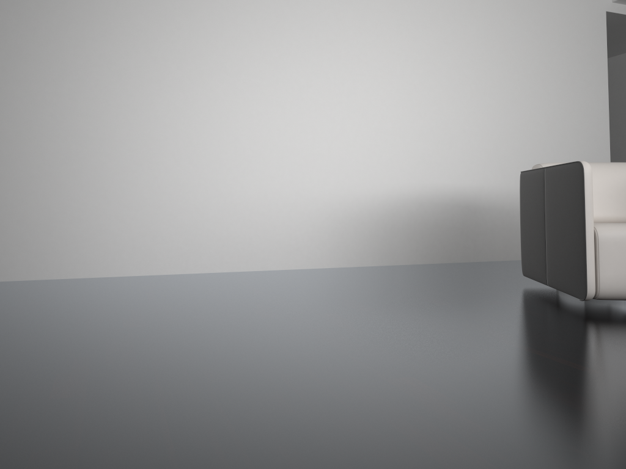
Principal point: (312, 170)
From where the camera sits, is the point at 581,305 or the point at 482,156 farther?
the point at 482,156

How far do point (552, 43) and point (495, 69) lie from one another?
2.25 feet

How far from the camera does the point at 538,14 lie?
15.5 feet

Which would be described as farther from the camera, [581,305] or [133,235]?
[133,235]

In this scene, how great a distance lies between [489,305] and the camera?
2.48 meters

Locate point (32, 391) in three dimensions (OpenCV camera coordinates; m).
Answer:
(-0.69, 0.55, 1.33)

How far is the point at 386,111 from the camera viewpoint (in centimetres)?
413

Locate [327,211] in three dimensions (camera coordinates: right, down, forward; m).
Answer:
(0.11, 0.30, 3.91)

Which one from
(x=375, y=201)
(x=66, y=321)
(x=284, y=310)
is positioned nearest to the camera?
(x=66, y=321)

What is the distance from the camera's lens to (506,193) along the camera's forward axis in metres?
4.48

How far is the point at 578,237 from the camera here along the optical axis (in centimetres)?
237

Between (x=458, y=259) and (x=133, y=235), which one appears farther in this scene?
(x=458, y=259)

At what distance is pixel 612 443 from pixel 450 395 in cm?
36

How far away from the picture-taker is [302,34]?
3920mm

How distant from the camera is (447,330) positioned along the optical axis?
1993 millimetres

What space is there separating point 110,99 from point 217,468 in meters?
2.90

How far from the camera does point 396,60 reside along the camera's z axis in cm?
419

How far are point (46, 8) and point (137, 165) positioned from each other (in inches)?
43.7

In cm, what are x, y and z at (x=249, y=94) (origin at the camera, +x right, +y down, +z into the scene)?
(-44, -53, 375)

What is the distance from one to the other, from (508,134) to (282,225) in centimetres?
212

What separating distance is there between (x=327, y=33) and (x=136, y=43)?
1.36m

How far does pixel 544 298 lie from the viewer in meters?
2.67

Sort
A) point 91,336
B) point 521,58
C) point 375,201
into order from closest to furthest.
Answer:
point 91,336
point 375,201
point 521,58
